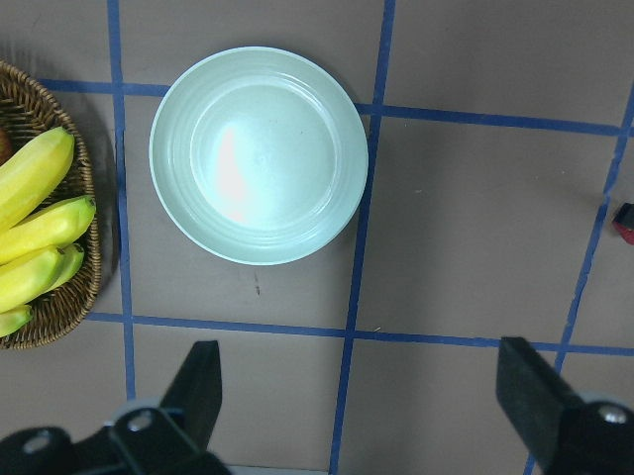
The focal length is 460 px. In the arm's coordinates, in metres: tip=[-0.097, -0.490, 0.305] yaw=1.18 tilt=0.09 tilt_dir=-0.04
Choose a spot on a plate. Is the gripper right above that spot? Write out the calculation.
Plate: pixel (259, 147)
Where the gripper would land: (333, 186)
Error right in the picture ≈ -0.069 m
Error up in the picture ≈ 0.037 m
Picture right, in the arm's axes = (cos(yaw), sin(yaw)) = (cos(1.18), sin(1.18)) = (0.381, 0.925)
Picture up, in the arm's axes = (-sin(yaw), cos(yaw)) = (-0.925, 0.381)
Move = error right × picture right + error up × picture up = -0.069 × (0.381, 0.925) + 0.037 × (-0.925, 0.381) = (-0.061, -0.050) m
Goal = tip + move = (-0.097, -0.490) + (-0.061, -0.050) = (-0.158, -0.540) m
Length of the move = √((-0.061)² + (-0.050)²) = 0.079 m
Lined up (within 0.02 m)? 0.079 ≥ 0.02, so no
